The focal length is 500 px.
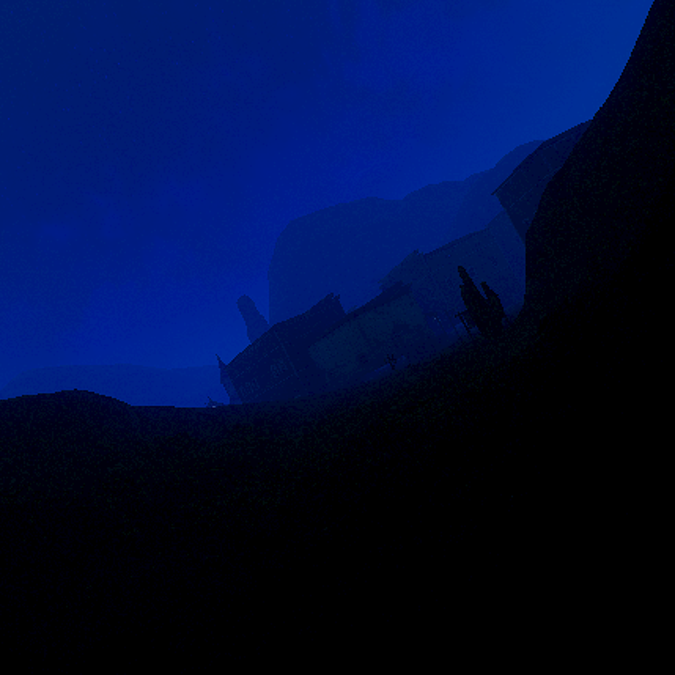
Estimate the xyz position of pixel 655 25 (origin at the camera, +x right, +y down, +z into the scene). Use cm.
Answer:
(1050, -1032, 1895)

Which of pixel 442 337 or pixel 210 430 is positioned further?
pixel 442 337

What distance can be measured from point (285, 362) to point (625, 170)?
48867 millimetres

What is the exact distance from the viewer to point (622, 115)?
1981cm

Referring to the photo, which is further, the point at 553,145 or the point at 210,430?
the point at 553,145

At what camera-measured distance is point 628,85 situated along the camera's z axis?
20046 mm

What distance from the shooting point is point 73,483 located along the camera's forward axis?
58.7ft

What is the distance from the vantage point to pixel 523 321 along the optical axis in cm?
2200

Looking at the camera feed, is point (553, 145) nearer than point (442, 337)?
Yes

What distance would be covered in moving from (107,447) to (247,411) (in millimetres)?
20873

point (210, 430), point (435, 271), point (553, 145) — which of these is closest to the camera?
point (210, 430)

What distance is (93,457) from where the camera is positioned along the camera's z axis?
2223cm

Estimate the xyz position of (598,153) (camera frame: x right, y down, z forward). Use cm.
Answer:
(976, -686, 2085)

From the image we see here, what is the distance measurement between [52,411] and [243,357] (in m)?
43.3

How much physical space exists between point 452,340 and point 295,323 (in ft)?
65.7

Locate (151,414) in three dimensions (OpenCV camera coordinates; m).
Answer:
(-14.40, 6.03, 37.42)

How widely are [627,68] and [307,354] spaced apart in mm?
47529

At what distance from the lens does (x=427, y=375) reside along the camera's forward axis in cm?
2835

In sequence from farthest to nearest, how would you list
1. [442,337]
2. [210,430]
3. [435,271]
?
[435,271]
[442,337]
[210,430]

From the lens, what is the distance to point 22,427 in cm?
2395

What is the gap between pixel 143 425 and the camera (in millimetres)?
34584

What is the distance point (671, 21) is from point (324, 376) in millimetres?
47914

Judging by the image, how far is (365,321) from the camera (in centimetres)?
5592
